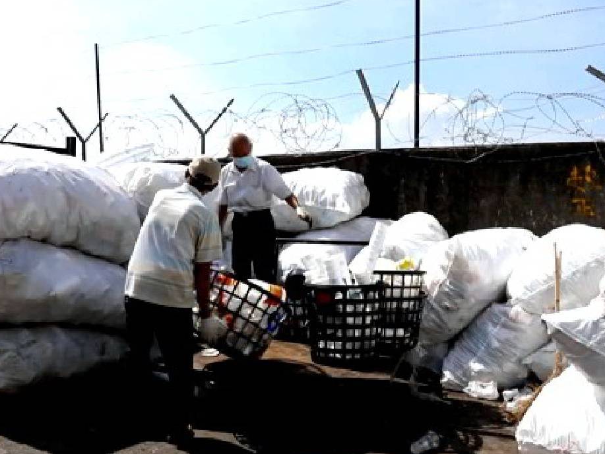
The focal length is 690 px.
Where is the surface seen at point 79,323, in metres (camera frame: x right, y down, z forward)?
(-1.26, 0.55, 3.94)

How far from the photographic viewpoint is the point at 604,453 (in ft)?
8.45

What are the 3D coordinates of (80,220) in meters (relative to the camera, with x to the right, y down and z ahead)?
(-1.26, -0.04, 3.94)

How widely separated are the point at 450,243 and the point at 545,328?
733 mm

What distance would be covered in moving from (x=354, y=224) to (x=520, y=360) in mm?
2562

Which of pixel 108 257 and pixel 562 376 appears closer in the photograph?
pixel 562 376

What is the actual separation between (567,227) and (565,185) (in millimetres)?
1341

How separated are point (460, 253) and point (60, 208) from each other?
231cm

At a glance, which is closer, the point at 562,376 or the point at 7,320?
the point at 562,376

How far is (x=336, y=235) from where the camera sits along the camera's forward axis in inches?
241

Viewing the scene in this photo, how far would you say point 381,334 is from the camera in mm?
3609

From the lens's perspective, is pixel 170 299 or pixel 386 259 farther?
pixel 386 259

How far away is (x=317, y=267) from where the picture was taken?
196 inches

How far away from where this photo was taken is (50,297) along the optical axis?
3660 millimetres

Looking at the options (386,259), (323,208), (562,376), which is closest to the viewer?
(562,376)

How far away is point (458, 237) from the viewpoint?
4298 millimetres

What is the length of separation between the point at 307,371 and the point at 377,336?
79 centimetres

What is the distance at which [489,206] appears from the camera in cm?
573

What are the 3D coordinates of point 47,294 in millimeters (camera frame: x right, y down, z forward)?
(-1334, 355, 3645)

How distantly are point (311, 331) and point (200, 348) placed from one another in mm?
1639

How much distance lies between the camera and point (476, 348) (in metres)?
4.10

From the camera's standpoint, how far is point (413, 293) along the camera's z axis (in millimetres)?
3743

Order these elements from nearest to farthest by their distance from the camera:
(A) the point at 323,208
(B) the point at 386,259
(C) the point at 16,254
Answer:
(C) the point at 16,254 → (B) the point at 386,259 → (A) the point at 323,208
